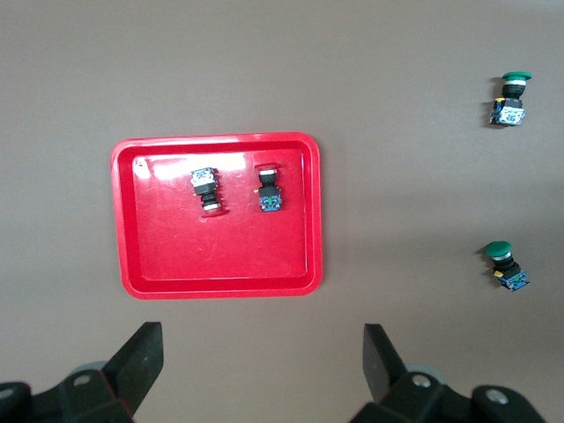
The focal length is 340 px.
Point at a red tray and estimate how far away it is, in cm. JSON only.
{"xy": [176, 256], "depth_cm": 58.6}
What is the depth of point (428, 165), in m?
0.564
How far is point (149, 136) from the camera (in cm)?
56.2
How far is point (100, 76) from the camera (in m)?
0.551
